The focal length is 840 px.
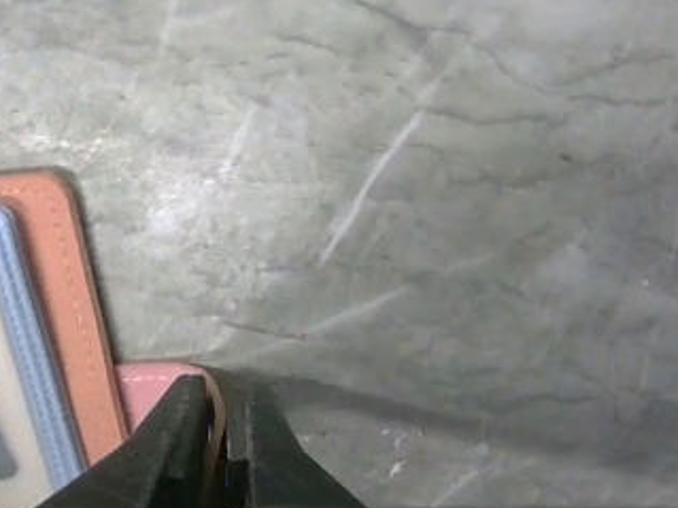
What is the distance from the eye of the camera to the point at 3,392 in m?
0.157

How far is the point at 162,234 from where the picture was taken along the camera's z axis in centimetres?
14.9

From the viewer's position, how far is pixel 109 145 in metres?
0.144

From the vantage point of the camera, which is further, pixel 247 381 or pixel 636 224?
pixel 247 381

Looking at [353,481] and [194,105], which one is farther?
[353,481]

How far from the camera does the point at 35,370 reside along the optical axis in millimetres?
155

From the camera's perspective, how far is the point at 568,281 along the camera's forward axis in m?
0.143

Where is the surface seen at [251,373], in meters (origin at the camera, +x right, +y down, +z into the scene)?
(-0.017, 0.023, 0.159)

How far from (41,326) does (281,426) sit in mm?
61

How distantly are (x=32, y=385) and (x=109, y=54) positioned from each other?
6.5cm

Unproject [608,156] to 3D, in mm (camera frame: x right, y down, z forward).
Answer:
(41, -15, 133)

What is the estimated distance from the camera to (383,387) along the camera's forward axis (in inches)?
6.14

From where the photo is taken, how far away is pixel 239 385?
16.0 centimetres

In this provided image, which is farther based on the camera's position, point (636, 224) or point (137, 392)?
point (137, 392)

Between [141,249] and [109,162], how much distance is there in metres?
0.017

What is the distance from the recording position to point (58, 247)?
14.9cm

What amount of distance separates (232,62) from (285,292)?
41 millimetres

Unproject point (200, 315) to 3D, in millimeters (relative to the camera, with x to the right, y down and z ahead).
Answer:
(-26, 12, 155)

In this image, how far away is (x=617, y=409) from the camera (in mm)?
151

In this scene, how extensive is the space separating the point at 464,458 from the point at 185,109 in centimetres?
8.3
